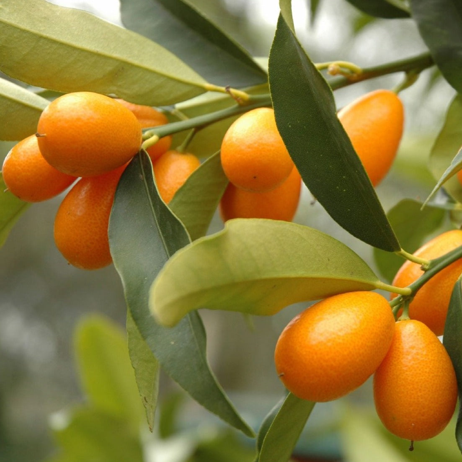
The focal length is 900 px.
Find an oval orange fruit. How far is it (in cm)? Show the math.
Pixel: (334, 345)
Opposite edges: (284, 384), (388, 303)
Size in pixels = √((388 - 284)² + (384 - 303)²) = 132 px
Real size ≈ 3.7 cm
Distance from the camera = focal length × real size / size in pixels = 900 × 3.7 / 132 = 25.2 cm
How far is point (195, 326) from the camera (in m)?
0.258
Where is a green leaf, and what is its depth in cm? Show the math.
Pixel: (137, 274)
Opposite edges: (122, 174), (247, 433)
Size in pixels = √((247 - 122)² + (433 - 174)²) = 288 px
Real size ≈ 8.3 cm
Distance from the camera = focal length × real size / size in pixels = 900 × 8.3 / 288 = 25.9 cm
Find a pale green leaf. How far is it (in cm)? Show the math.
Pixel: (256, 270)
Opposite edges: (153, 283), (363, 261)
Size in pixels = √((363 - 153)² + (283 - 261)²) = 211 px
Real size ≈ 5.7 cm
Distance from the camera = focal length × real size / size in pixels = 900 × 5.7 / 211 = 24.3 cm
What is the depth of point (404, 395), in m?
0.259
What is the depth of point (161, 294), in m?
0.222
